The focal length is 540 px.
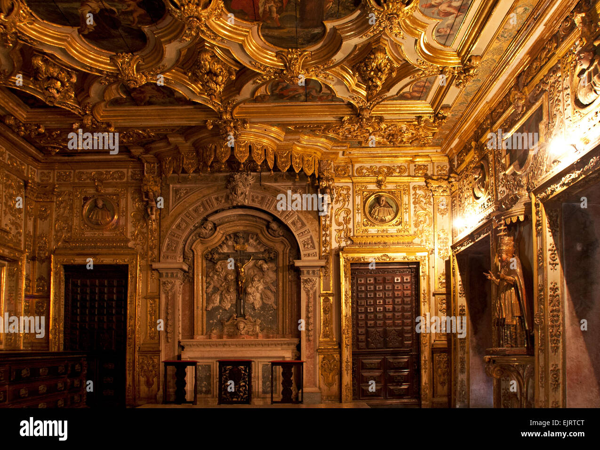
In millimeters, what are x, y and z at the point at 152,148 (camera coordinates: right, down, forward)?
(-2955, -1534, 10926)

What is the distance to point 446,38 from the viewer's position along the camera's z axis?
24.0 ft

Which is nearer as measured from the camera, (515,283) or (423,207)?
(515,283)

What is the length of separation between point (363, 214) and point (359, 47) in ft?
15.1

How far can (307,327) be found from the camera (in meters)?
11.0

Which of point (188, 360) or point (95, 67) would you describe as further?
point (188, 360)

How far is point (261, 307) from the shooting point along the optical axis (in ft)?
37.5

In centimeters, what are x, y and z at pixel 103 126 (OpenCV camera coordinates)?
(-351, -176, 975)

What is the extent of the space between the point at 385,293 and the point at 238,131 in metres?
4.45

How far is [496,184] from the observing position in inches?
327

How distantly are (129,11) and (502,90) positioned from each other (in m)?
5.26

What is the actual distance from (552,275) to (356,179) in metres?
5.71

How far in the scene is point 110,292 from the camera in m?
11.2

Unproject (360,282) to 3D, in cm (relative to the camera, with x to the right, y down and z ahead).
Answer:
(125, 118, 1125)

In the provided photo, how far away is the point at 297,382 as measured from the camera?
10.7 metres

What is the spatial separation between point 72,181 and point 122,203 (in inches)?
45.6

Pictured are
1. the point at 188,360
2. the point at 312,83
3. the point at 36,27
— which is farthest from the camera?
the point at 188,360

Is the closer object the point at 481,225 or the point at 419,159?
the point at 481,225

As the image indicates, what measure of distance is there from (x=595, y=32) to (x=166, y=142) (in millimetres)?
7727

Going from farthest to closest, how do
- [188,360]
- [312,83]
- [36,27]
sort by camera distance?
[188,360], [312,83], [36,27]

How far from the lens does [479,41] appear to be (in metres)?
6.98

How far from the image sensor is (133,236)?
1137 centimetres
